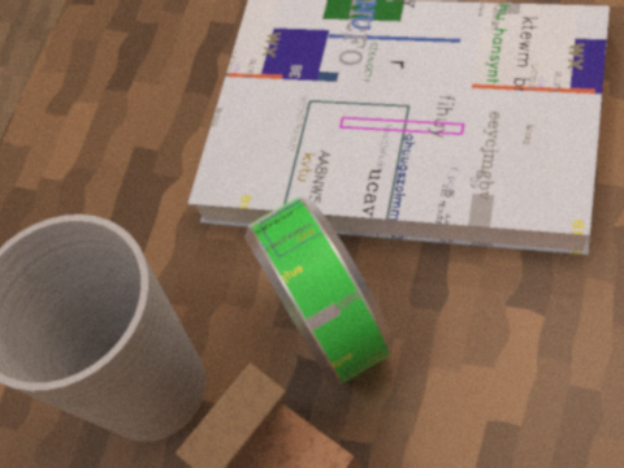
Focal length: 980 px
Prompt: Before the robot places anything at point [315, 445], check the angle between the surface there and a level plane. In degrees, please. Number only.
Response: 0

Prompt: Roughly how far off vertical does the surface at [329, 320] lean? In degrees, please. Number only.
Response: 45

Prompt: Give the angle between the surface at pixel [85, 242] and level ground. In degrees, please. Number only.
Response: 84

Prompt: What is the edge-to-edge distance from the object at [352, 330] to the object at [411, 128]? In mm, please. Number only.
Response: 13

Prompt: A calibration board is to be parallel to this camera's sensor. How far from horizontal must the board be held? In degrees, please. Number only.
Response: 31

